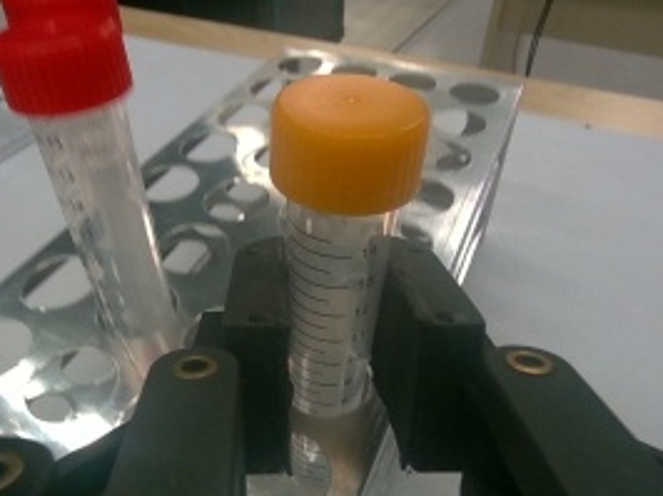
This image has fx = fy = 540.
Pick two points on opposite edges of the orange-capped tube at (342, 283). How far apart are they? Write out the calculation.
True span ≈ 5.4 cm
Endpoints: (335, 416), (353, 75)
Apparent span = √((353 - 335)² + (416 - 75)²) = 341 px
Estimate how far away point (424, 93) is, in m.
0.200
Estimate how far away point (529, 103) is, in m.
0.387
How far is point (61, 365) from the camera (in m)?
0.116
